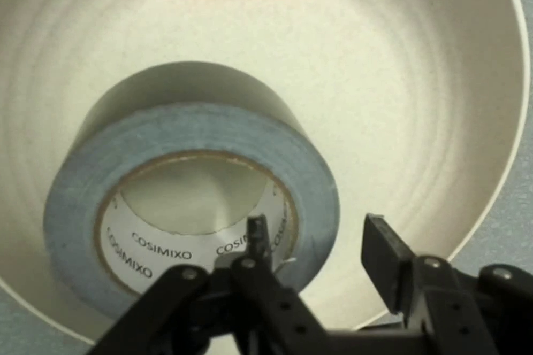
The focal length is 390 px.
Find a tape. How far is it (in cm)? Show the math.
Pixel: (185, 126)
Edge pixels: (45, 205), (325, 163)
Size in pixels = √((325 - 45)² + (205 - 163)²) = 283 px
Real size ≈ 9.8 cm
Depth = focal length · real size / size in pixels = 390 · 9.8 / 283 = 13.5 cm
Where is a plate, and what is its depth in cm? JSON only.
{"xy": [411, 96], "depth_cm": 19.0}
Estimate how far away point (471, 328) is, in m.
0.088
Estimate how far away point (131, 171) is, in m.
0.131
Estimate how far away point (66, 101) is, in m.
0.174
